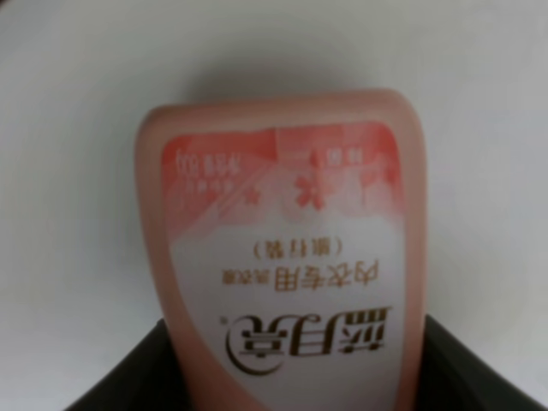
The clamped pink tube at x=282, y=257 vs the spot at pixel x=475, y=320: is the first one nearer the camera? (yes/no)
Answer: Yes
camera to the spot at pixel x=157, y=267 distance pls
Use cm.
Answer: 9.1
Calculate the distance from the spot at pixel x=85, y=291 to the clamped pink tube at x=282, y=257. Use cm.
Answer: 6.6
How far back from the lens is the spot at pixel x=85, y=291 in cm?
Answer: 12.9
